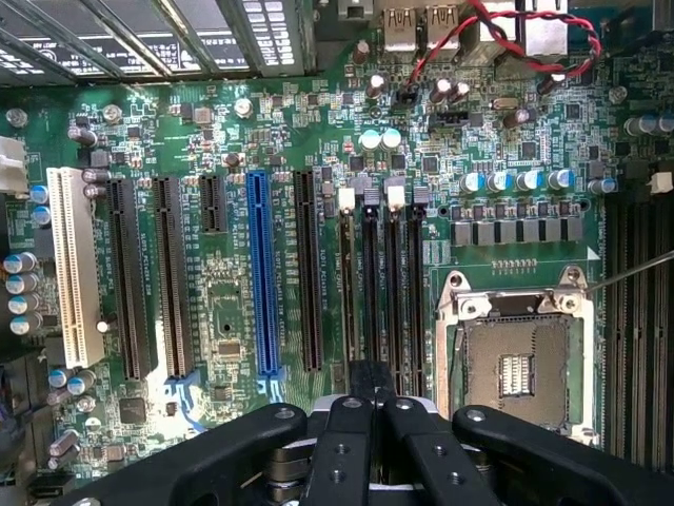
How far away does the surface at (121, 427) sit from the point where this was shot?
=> 19.6 centimeters.
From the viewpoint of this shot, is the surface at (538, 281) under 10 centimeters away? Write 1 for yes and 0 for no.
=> 0
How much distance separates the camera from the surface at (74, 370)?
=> The surface at (74, 370) sits about 19.0 centimeters away.
